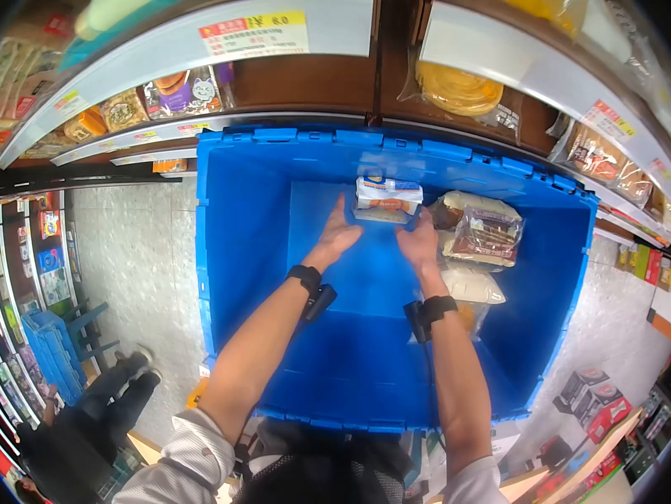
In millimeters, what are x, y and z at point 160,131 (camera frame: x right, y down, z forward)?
(-293, -204, 325)

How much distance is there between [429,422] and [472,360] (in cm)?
14.5

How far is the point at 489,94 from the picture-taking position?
0.762 ft

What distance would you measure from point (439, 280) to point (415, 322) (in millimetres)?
77

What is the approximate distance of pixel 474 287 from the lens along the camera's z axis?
479 mm

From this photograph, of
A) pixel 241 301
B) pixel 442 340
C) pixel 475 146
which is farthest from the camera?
pixel 241 301

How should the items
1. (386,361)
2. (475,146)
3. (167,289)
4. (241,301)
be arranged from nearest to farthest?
(475,146) → (241,301) → (386,361) → (167,289)

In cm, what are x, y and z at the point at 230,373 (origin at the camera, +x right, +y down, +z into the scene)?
(-11.8, 13.8, 25.1)

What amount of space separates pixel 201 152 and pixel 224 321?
252 millimetres

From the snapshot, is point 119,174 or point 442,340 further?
point 119,174

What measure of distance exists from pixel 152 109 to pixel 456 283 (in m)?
0.618

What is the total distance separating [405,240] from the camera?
0.417 metres

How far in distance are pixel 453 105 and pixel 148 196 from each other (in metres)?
1.472

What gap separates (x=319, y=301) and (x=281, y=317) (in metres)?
0.095

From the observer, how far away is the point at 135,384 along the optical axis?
4.836 ft

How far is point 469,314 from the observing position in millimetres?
527

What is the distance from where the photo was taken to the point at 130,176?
0.845 metres

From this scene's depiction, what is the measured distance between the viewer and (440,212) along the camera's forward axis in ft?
1.656

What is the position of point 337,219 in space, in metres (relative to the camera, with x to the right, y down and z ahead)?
(0.003, -0.056, 0.437)

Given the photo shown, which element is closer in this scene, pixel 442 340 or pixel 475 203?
pixel 442 340

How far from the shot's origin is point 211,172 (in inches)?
11.47

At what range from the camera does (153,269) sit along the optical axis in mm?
1216
